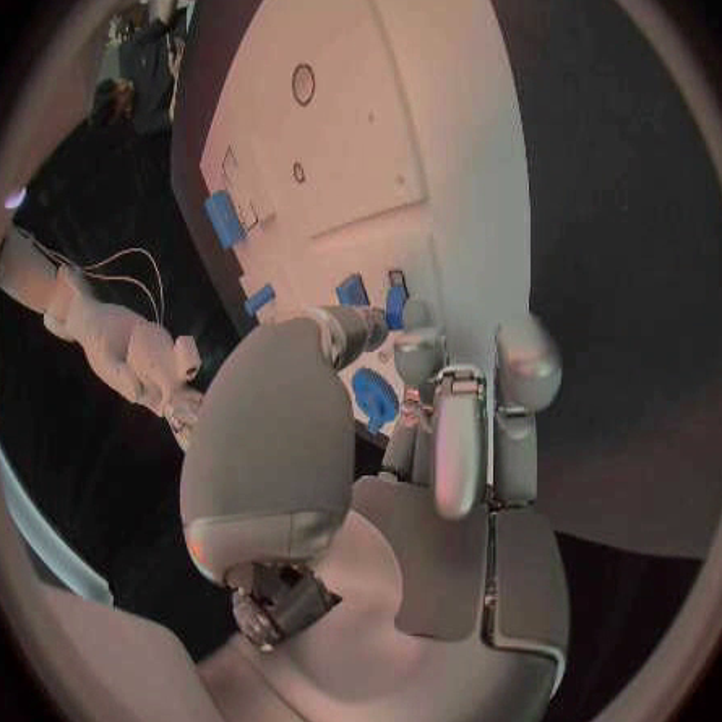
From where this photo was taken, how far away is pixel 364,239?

0.140m

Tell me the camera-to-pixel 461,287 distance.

0.117m

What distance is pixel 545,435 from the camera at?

0.129m

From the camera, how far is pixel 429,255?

0.116m

